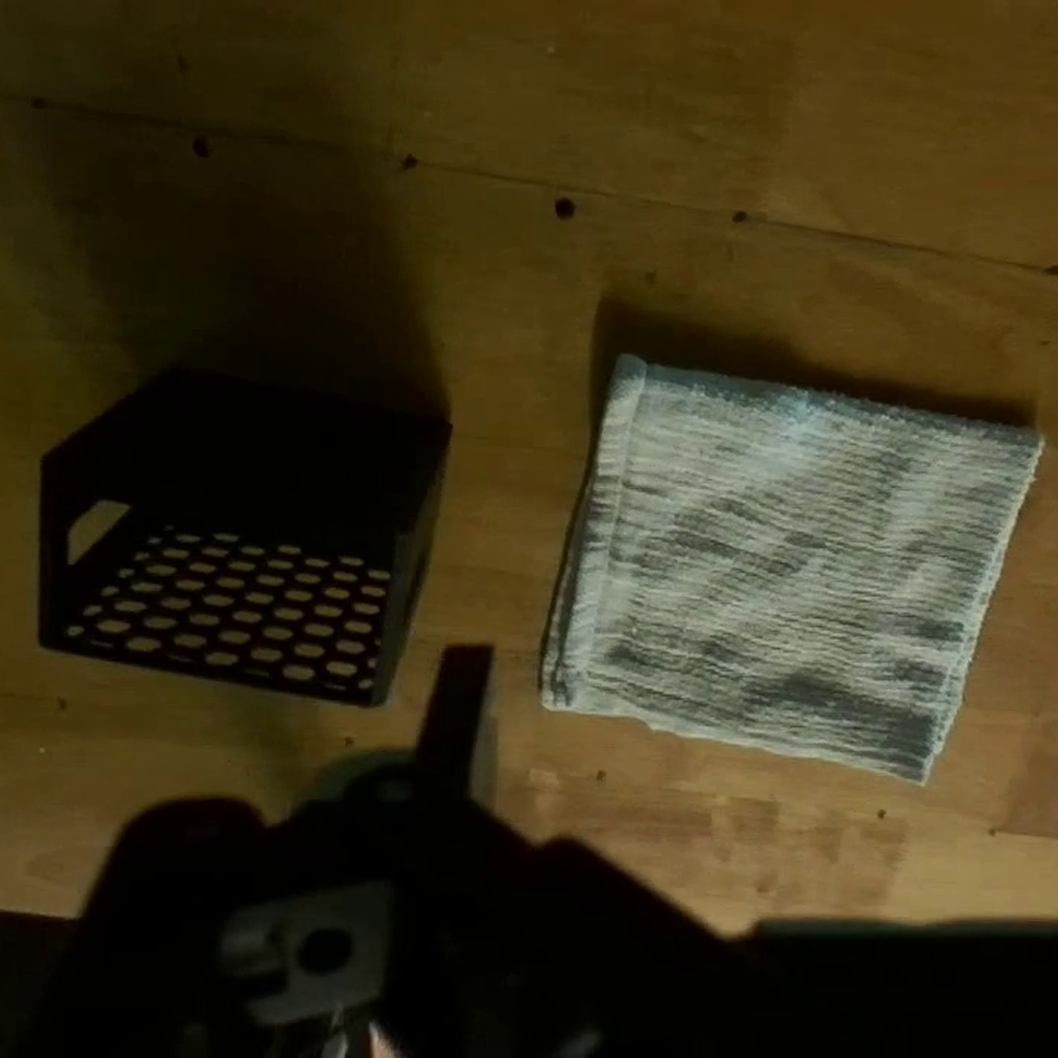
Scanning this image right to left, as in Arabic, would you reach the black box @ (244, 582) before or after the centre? after
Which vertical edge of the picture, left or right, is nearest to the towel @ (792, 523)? right
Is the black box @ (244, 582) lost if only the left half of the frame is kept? no
